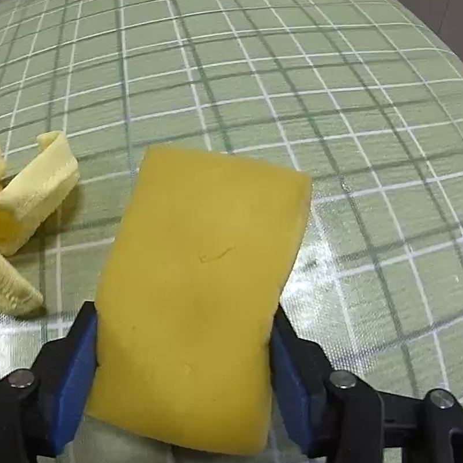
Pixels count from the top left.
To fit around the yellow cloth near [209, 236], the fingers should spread 2.2 in.
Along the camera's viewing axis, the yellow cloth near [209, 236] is 4.4 in out.
